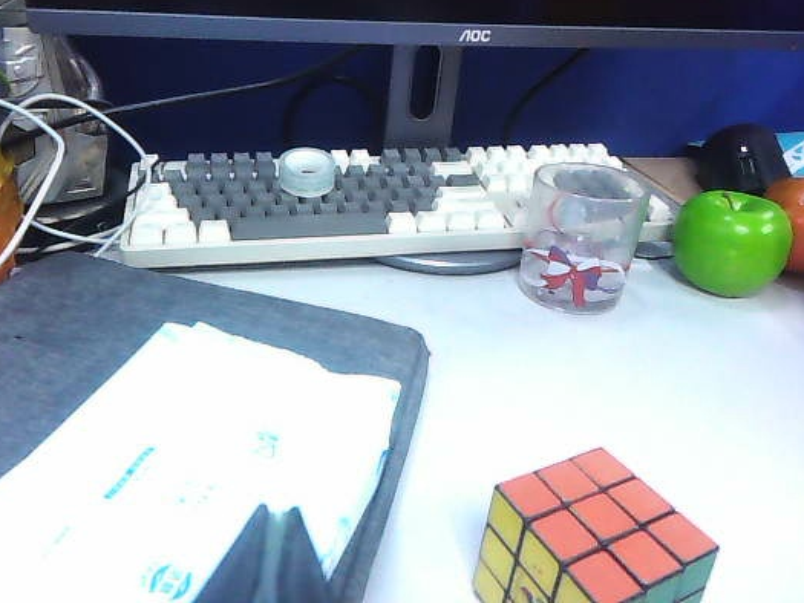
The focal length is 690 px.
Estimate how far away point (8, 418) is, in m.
0.33
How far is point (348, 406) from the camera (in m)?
0.29
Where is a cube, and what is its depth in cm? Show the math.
Position in the image: (579, 533)
Edges: (486, 525), (694, 525)
Span in pixels = 694 - 486 = 208 px
Actual span ~ 7.3 cm
Distance = focal length * actual span / span in pixels = 690 * 7.3 / 208 = 24.2 cm
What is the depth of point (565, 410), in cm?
39.7
